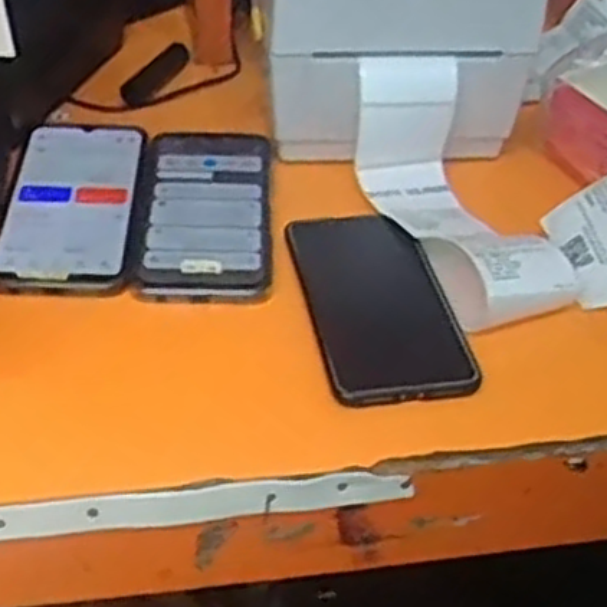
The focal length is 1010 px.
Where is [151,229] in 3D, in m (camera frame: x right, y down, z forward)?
(-0.091, -0.044, 0.613)

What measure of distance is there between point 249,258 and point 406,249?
93mm

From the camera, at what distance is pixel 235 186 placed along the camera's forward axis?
2.152 feet

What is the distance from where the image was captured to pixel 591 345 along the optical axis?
21.96 inches

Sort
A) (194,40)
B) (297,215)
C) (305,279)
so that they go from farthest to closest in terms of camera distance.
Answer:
(194,40) > (297,215) > (305,279)

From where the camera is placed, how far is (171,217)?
622mm

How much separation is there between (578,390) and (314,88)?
260 mm

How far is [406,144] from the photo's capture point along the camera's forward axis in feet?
2.192

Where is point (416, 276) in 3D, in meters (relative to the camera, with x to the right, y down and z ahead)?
(0.065, -0.015, 0.582)

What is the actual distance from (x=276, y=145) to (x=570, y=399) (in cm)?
27.7

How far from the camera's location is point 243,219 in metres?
0.625

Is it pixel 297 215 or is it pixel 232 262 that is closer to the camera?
pixel 232 262

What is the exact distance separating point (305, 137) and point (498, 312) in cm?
20.3

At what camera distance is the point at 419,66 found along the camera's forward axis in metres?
0.652

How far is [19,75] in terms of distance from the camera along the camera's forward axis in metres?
0.692

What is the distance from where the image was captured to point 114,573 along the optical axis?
497 millimetres

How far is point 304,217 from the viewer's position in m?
0.648

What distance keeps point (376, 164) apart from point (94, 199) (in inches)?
7.21

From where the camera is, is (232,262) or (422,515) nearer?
(422,515)

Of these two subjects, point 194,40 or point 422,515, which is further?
point 194,40

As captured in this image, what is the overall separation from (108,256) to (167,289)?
0.144 feet

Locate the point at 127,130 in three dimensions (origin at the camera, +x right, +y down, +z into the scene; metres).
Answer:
(-0.120, -0.117, 0.699)

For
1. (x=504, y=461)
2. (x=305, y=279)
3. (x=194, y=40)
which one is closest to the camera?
(x=504, y=461)
